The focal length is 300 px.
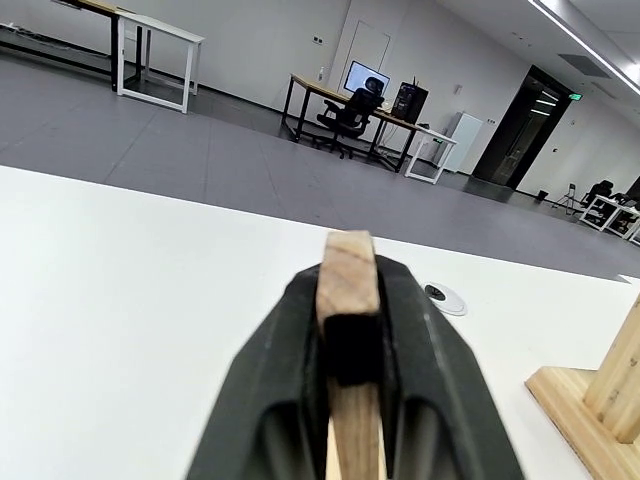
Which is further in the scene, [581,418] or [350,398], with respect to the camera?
[581,418]

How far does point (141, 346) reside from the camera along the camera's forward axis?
0.234 metres

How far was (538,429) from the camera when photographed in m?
0.291

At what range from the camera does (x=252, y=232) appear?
0.419m

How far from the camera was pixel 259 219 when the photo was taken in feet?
1.490

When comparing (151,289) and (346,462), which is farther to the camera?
(151,289)

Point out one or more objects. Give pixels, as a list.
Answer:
- small round grey cable grommet (441, 296)
- dark doorway (519, 126)
- black-legged desk (318, 89)
- lit monitor (364, 77)

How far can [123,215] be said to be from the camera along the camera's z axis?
357 mm

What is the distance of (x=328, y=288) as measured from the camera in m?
0.069

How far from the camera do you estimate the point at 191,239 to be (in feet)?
1.189

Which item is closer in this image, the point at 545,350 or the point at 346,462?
the point at 346,462

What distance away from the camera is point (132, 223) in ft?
1.153

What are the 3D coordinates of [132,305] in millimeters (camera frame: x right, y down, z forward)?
(-169, 44, 261)

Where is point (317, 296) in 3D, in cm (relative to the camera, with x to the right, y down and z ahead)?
(-0.3, 1.0, 6.9)

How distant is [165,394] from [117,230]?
0.211 metres

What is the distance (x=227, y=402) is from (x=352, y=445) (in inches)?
1.49
